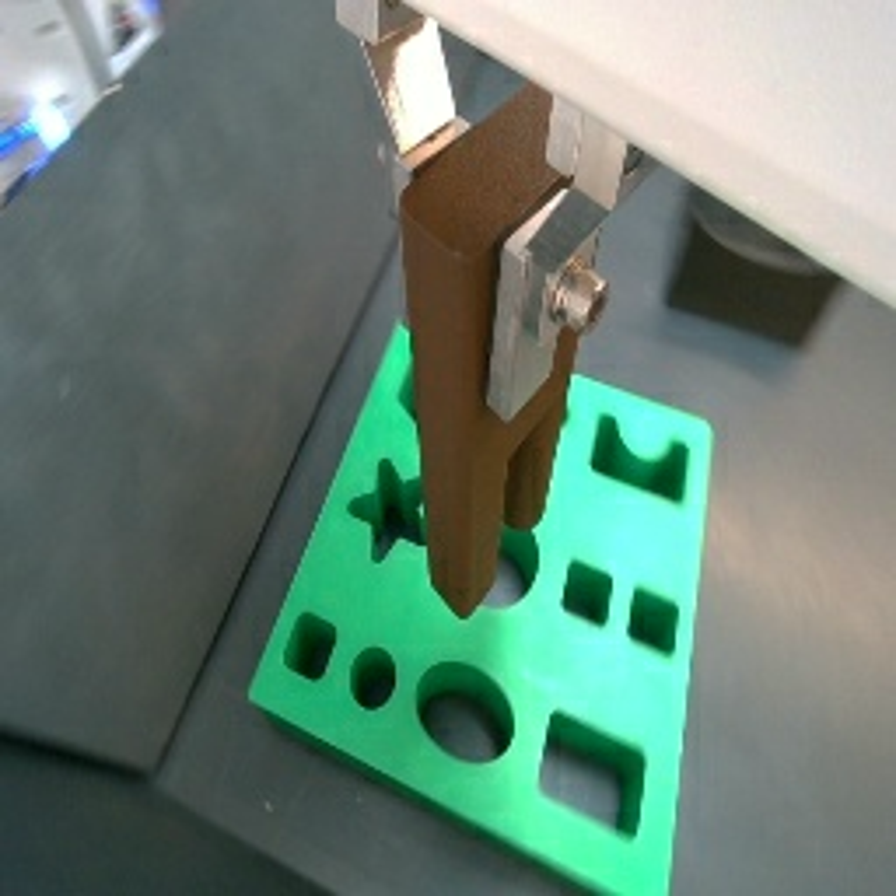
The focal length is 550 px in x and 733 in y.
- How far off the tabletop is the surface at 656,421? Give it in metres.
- 0.050 m.
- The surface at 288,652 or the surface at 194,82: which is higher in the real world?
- The surface at 194,82.
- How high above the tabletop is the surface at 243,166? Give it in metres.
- 0.104 m.
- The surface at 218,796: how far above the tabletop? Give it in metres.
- 0.000 m.
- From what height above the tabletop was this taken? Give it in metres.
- 0.363 m.
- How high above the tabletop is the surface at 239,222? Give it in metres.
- 0.091 m.
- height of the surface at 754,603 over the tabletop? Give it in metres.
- 0.000 m.
